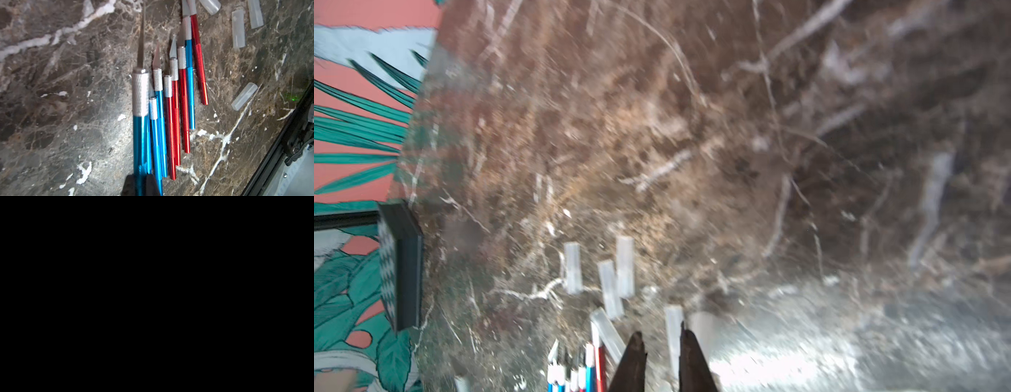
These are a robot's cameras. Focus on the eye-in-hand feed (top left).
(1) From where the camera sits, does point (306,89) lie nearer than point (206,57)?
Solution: No
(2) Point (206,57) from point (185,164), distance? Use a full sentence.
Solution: Going straight from point (206,57) to point (185,164) covers 12.7 cm.
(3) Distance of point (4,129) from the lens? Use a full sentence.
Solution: Point (4,129) sits 10.0 cm from the camera.
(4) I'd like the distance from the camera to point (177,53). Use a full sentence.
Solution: The camera sees point (177,53) at a depth of 16.3 cm.
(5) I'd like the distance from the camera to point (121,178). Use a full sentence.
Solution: The camera is separated from point (121,178) by 15.7 cm.
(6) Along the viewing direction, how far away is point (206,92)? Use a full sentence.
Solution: Judging by eye, point (206,92) is 18.8 cm from the camera.
